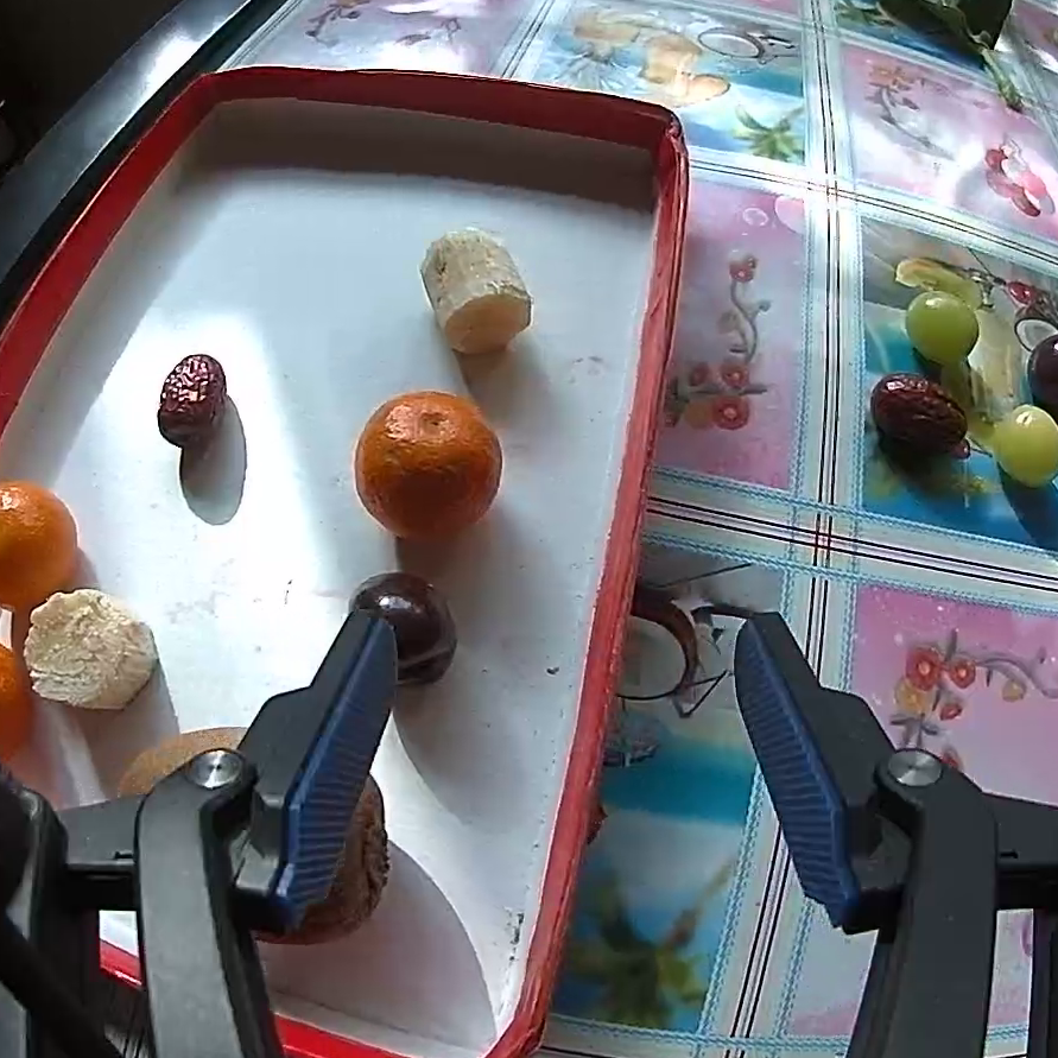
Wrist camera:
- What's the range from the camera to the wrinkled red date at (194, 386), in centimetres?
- 18.9 centimetres
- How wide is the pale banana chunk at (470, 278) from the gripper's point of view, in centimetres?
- 2.6 centimetres
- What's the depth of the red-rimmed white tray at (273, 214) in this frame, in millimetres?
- 249 millimetres
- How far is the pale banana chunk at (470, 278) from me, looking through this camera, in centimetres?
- 20.1 centimetres
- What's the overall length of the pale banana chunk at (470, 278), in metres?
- 0.038 metres
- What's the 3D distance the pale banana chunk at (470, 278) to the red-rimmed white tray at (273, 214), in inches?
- 4.0 inches
